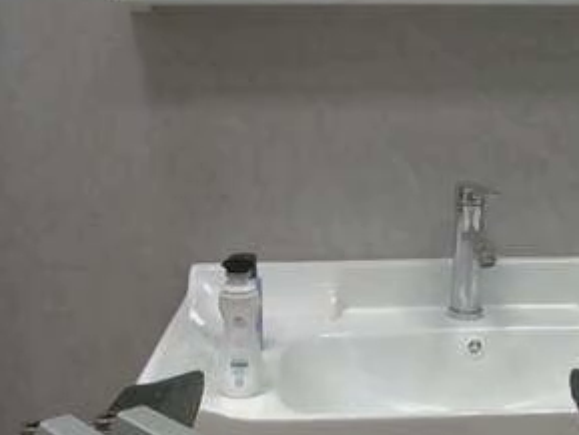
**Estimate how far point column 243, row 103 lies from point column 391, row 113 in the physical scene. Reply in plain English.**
Just about 8.1 in.

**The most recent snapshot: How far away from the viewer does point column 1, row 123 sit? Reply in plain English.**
Roughly 43.9 in from the viewpoint.

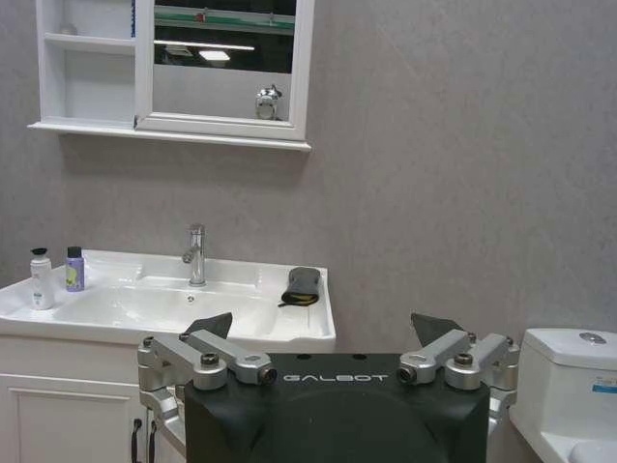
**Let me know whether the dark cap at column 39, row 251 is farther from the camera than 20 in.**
Yes.

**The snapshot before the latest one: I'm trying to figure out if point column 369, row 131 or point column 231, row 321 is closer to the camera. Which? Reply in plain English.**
It looks like point column 231, row 321 is nearer.

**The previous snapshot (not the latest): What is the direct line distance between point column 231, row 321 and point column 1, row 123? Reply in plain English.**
About 20.3 in apart.

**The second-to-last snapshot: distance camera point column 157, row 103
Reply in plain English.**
Close to 43.4 in.

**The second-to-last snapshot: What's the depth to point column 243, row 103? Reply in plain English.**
It's 43.2 in away.

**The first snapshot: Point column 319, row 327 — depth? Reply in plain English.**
Its depth is about 41.4 in.

